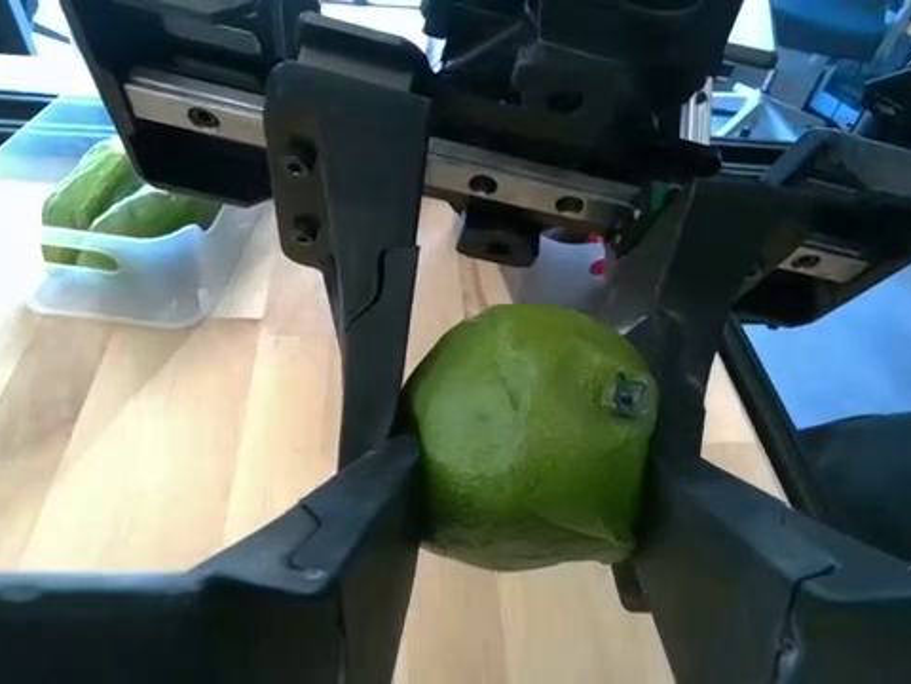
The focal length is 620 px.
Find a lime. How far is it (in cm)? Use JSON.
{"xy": [532, 388], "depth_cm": 9.3}
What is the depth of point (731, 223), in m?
0.12
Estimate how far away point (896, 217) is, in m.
0.13
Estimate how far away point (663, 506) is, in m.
0.09
